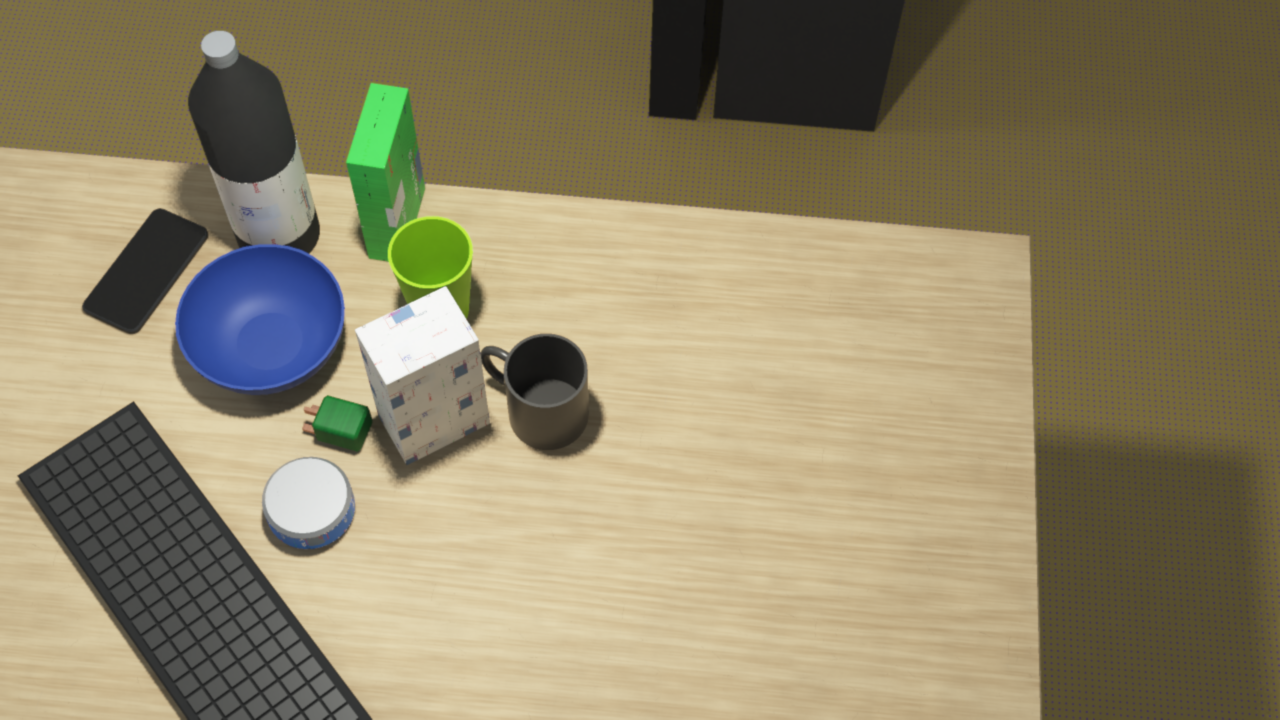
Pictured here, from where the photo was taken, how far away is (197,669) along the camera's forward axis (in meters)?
1.524

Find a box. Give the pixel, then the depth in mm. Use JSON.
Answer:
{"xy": [425, 374], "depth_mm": 1515}

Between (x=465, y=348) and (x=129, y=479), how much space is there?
14.58 inches

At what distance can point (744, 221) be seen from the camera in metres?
1.786

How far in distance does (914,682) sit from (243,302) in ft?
2.529

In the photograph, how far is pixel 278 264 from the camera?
171.2 centimetres

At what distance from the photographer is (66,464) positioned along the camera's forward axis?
1619 millimetres

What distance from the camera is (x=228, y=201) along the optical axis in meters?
1.655

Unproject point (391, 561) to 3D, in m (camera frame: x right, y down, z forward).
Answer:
(-0.237, 0.192, 1.596)

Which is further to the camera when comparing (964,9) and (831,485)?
(964,9)

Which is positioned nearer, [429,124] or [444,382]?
[444,382]

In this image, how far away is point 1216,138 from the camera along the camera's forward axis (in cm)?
293.0

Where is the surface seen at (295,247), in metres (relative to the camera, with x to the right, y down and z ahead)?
(-0.356, -0.116, 1.730)

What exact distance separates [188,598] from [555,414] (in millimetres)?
382

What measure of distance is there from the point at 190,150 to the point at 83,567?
144.4cm

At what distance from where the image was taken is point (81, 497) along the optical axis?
1603 mm

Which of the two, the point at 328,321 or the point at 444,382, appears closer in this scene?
the point at 444,382

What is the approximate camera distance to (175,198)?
1.788 metres

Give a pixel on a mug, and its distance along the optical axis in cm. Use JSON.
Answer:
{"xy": [543, 382], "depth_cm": 168.5}
